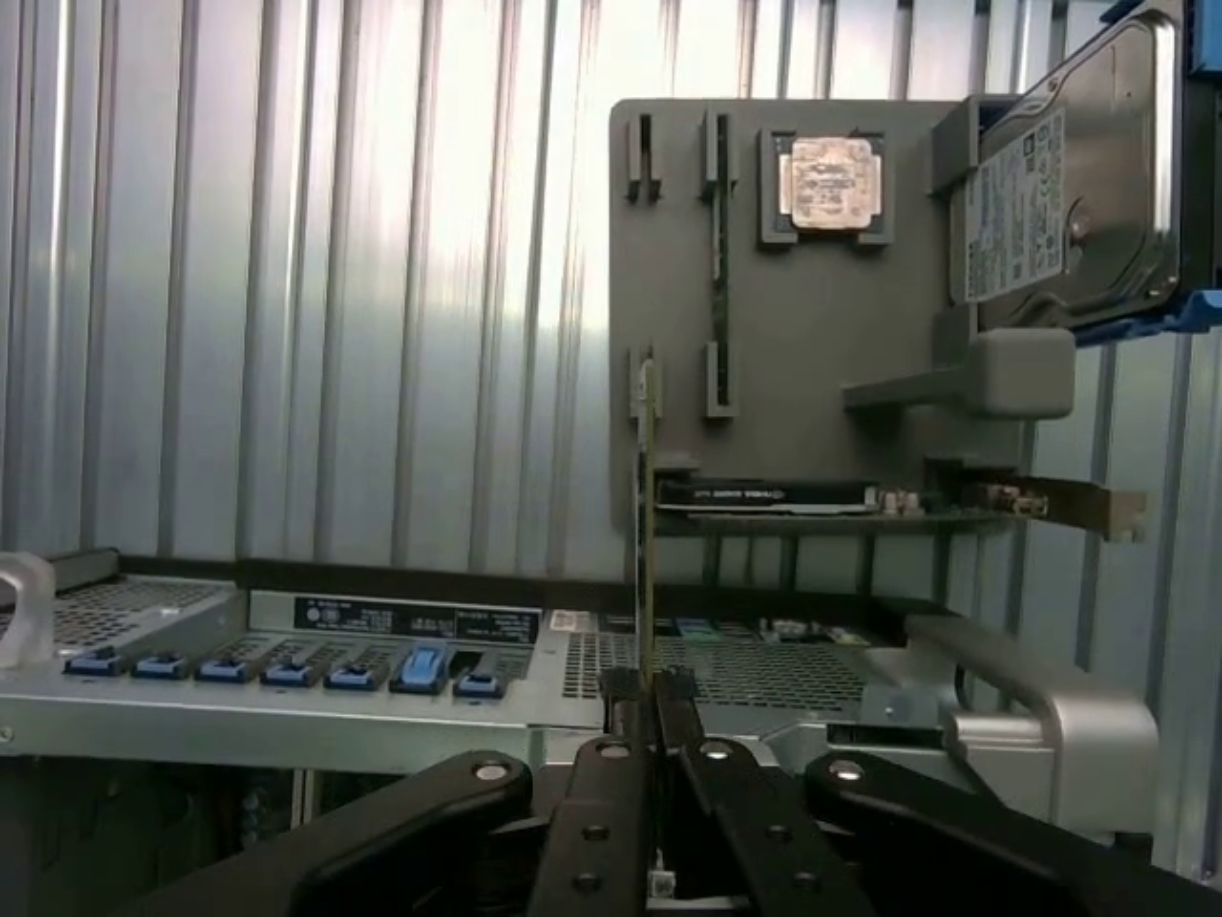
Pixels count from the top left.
Should the hard drive go left or right if it is to be horizontally centred in this photo?
left

The hard drive: which way does the square silver processor chip have to move to get there, right or left?
right

width of the square silver processor chip less than 100mm? (Y/N)
Y

